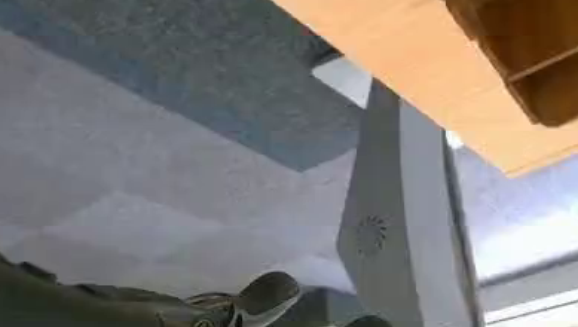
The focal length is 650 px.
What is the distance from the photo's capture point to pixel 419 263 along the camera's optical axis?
133.7 cm

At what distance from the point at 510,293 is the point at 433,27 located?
3346mm

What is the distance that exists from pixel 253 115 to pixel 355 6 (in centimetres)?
153.5

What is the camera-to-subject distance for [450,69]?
1.638ft

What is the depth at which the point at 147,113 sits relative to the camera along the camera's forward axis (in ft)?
6.323

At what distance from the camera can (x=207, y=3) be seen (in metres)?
1.522

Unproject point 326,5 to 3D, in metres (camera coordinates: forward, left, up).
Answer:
(0.431, -0.026, 0.105)

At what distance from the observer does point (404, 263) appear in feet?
4.364

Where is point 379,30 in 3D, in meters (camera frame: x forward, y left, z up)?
(0.456, -0.065, 0.094)

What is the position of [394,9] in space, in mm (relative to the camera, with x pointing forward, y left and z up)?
(438, -73, 105)

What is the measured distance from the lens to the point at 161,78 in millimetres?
1773

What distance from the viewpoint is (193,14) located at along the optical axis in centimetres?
155.5

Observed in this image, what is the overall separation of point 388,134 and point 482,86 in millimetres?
967

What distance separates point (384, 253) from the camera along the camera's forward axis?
1.378 meters

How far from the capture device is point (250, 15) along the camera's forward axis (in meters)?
1.565
